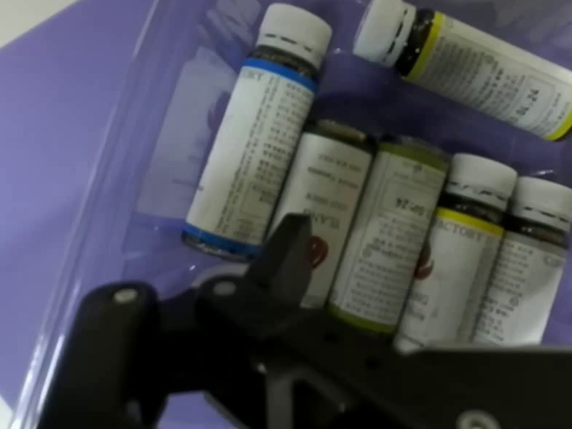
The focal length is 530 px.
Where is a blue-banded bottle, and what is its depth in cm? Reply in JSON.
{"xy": [250, 144], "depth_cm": 15.6}
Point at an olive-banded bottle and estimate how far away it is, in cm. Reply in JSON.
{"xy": [391, 239], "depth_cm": 15.9}
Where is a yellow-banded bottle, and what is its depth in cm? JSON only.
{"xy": [491, 72], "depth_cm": 17.1}
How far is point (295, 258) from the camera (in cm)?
12.8
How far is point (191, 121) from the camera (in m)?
0.176
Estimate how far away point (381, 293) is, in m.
0.158
